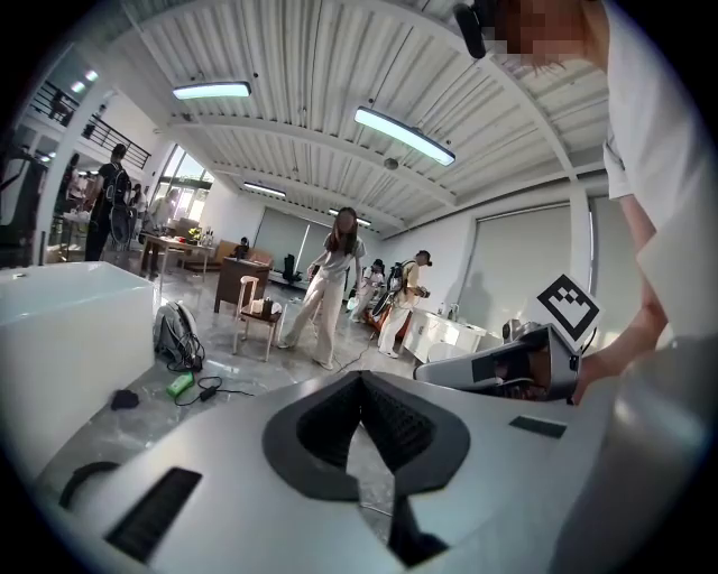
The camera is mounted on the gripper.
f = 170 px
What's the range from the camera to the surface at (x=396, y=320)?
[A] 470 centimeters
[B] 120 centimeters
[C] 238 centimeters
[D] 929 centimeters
C

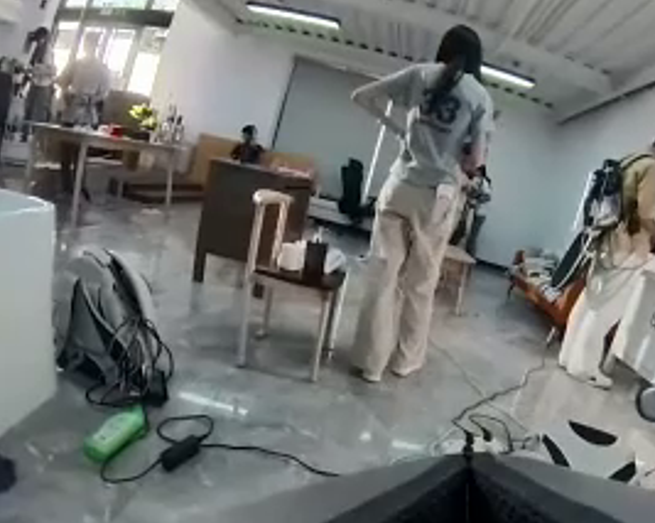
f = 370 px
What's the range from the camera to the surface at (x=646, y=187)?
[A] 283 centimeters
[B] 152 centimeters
B

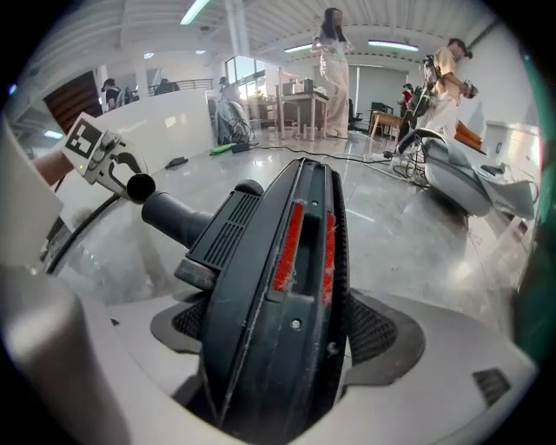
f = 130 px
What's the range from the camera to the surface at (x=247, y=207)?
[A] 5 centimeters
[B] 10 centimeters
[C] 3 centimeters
B

